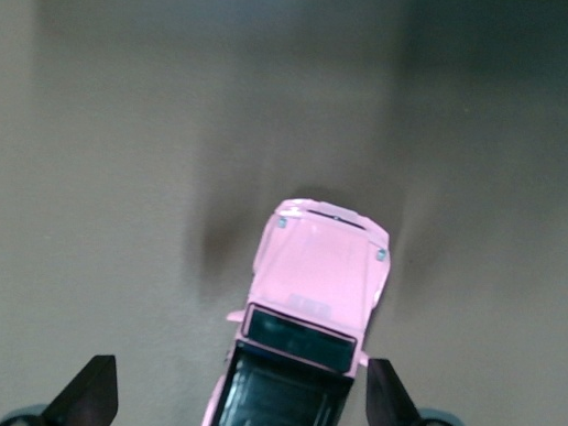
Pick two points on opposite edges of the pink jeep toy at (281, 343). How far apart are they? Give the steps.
Actual size ≈ 4.0 cm
Edge pixels: (237, 331), (358, 364)
Size in the image = sqrt((358 - 237)^2 + (364 - 331)^2) = 125 px
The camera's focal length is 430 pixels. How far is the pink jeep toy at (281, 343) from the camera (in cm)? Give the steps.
Distance from the camera = focal length * actual size / size in the image = 430 * 4.0 / 125 = 13.8 cm
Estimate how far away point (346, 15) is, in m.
0.159
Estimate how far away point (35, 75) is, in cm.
17.8
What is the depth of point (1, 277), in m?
0.195
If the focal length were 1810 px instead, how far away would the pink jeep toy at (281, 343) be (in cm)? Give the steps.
Distance from the camera = focal length * actual size / size in the image = 1810 * 4.0 / 125 = 57.9 cm
